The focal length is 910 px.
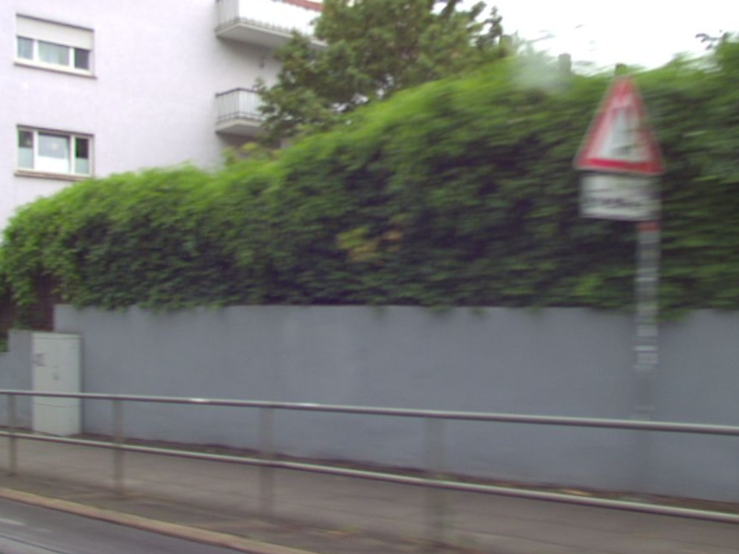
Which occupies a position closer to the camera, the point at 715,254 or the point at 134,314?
the point at 715,254

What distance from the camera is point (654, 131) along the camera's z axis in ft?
24.1

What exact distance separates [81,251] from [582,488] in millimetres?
8037

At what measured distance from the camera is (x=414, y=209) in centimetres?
892

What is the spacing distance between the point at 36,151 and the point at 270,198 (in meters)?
19.8

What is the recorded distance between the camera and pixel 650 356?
24.0ft

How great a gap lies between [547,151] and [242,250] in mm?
3854

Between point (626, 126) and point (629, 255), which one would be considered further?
point (629, 255)

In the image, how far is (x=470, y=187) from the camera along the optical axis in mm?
8635

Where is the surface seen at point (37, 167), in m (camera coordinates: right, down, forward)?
(-8.87, -2.82, 24.22)

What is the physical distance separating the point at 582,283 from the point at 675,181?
3.75 feet

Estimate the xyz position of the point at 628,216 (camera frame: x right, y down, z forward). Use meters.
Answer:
(1.99, -0.45, 7.15)

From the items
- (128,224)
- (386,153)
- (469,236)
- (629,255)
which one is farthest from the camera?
(128,224)

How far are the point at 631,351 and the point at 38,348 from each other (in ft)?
28.7

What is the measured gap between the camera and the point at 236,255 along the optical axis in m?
10.7

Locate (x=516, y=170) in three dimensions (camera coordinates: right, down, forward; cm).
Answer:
(132, -93, 838)

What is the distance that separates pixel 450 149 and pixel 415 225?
775 mm

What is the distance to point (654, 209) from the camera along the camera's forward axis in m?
7.29

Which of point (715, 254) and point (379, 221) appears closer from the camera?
point (715, 254)

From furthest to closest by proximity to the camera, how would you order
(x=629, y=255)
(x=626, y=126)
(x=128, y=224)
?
1. (x=128, y=224)
2. (x=629, y=255)
3. (x=626, y=126)

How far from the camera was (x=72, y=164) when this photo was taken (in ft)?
81.4

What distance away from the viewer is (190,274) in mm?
11321

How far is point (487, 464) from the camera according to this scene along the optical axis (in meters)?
8.41
